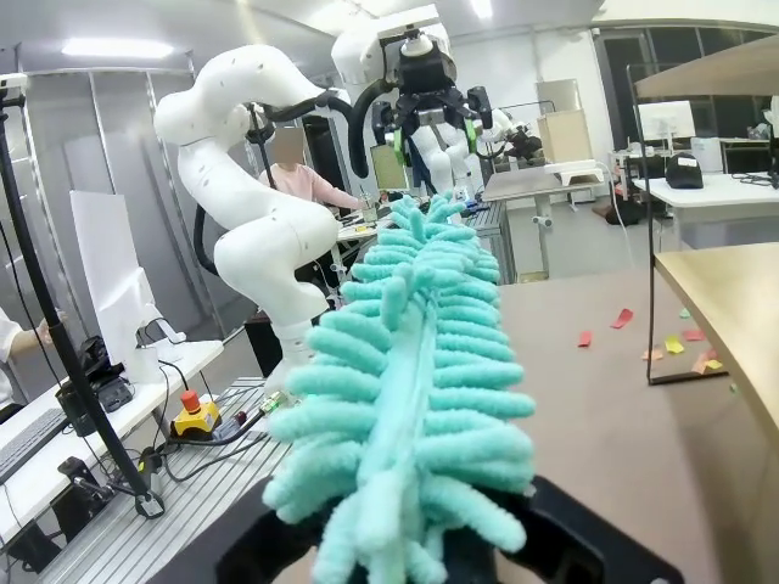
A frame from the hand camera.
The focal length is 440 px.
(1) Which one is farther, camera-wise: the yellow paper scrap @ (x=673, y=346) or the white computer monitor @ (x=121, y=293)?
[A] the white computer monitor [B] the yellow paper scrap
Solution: A
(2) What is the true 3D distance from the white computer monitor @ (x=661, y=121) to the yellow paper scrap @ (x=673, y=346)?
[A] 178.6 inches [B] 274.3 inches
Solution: A
